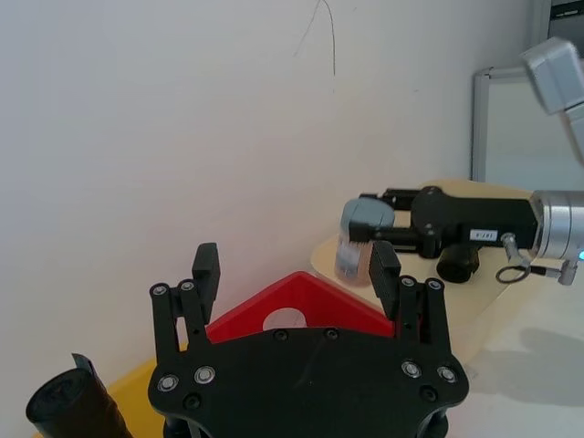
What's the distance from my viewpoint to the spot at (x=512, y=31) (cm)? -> Somewhere near 86.7 centimeters.
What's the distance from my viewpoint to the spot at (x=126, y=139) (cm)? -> Somewhere near 41.4 centimeters.
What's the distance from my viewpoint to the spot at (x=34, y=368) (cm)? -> Somewhere near 41.7 centimeters.
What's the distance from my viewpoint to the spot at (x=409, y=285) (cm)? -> Somewhere near 14.6 centimeters.
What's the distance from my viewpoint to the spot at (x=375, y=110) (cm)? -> Somewhere near 65.0 centimeters.
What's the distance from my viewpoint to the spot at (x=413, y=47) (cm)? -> Somewhere near 67.1 centimeters.
